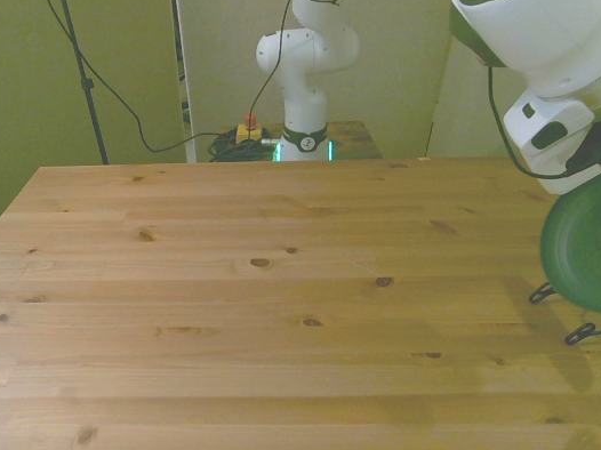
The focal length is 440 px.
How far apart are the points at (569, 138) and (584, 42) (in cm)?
10.7
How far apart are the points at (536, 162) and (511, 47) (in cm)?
14.1
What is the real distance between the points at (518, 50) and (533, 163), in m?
0.14
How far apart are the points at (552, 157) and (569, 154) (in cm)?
1.7
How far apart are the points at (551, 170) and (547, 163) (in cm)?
1.2
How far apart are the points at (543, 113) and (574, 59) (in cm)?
6.6
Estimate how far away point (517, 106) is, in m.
0.48
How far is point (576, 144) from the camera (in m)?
0.45
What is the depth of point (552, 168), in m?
0.47
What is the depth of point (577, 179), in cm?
47.6
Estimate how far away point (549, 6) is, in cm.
35.5
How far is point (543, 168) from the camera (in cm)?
46.9
